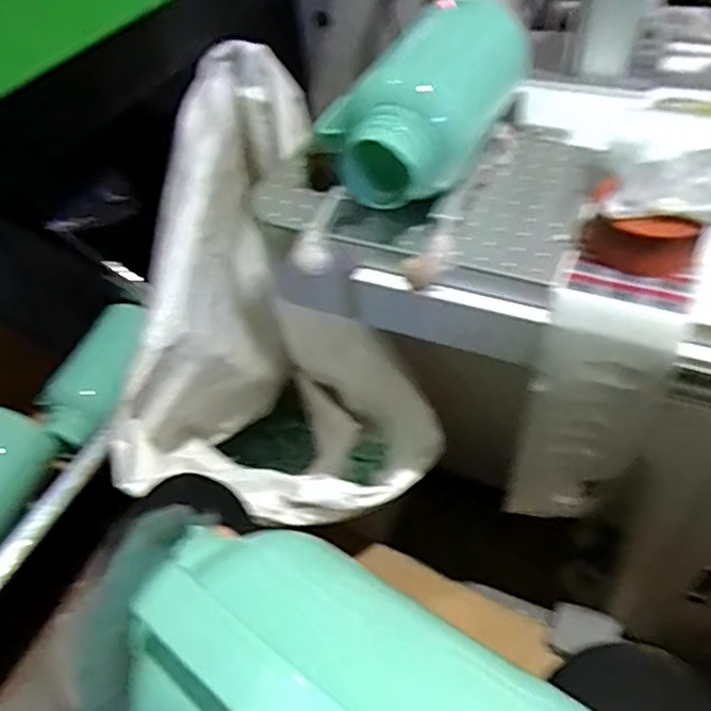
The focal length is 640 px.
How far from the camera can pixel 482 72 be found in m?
0.65

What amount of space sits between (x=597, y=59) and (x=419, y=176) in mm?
441

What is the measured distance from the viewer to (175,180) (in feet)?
2.96

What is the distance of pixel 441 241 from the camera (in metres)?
0.60

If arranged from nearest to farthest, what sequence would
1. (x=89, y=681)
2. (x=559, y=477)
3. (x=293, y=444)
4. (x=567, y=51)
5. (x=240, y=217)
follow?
(x=89, y=681), (x=559, y=477), (x=567, y=51), (x=240, y=217), (x=293, y=444)

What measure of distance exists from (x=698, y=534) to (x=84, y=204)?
3.255 ft

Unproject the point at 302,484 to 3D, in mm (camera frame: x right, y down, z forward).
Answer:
(-70, 173, 854)

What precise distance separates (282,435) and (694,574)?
72.3cm

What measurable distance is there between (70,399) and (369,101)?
25.85 inches

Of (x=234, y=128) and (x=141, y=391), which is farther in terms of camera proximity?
(x=234, y=128)

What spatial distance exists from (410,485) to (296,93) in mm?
661

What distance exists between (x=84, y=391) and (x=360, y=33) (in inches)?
44.99

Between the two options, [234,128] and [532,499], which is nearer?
[532,499]

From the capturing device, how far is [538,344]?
0.61 m

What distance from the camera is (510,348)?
63.5cm

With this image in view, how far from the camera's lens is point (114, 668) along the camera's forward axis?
31.5 centimetres

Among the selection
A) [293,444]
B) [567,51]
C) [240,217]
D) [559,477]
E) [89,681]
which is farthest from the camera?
[293,444]

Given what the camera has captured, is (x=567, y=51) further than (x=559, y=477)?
Yes

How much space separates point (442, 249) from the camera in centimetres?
59.2

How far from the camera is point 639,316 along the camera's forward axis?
54.2cm

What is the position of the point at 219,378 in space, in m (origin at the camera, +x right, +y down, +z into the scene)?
(-0.215, 0.036, 1.012)

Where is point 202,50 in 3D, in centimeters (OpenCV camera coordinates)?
(-23.3, -46.5, 97.5)

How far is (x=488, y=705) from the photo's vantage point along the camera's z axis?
24.4 cm
